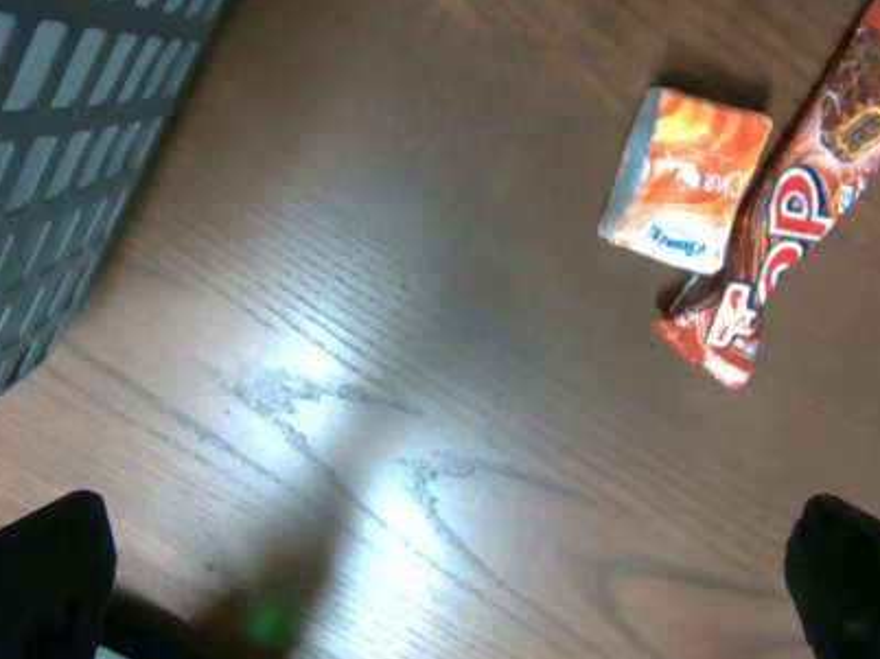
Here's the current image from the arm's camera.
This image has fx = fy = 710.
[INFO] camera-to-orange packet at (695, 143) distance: 308 millimetres.
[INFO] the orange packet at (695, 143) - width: 55 millimetres.
